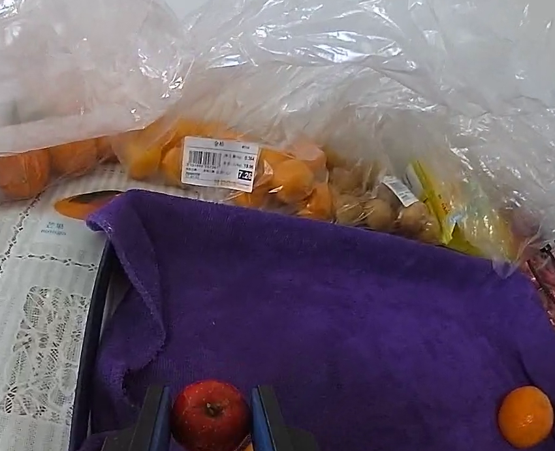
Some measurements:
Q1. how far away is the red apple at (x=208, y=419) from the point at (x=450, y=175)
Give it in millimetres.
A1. 273 millimeters

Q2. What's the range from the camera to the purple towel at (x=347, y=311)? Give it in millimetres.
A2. 249 millimeters

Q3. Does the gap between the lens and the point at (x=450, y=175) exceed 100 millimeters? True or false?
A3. true

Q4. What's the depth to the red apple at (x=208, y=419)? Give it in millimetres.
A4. 97 millimeters

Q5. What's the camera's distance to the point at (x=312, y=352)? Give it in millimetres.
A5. 213 millimeters

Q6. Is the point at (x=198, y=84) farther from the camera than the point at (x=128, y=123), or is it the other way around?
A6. the point at (x=198, y=84)

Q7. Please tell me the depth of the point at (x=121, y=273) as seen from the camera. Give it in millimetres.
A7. 191 millimeters

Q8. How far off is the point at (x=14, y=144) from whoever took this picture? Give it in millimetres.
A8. 169 millimeters

